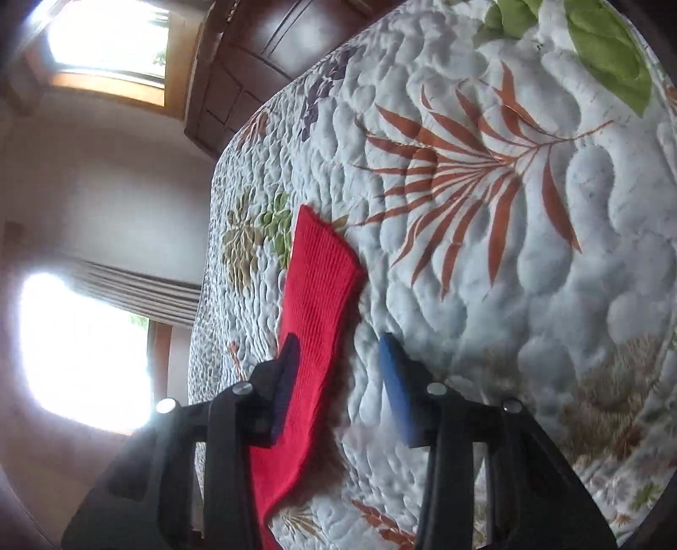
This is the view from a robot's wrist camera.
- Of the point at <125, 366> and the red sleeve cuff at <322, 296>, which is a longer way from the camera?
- The point at <125, 366>.
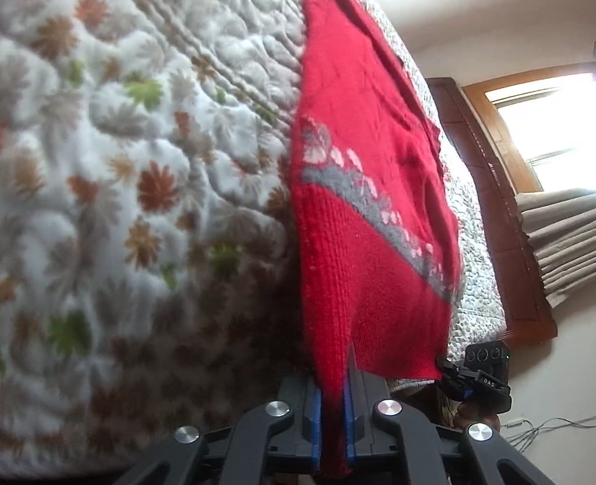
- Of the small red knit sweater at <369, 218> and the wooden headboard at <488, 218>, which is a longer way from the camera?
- The wooden headboard.
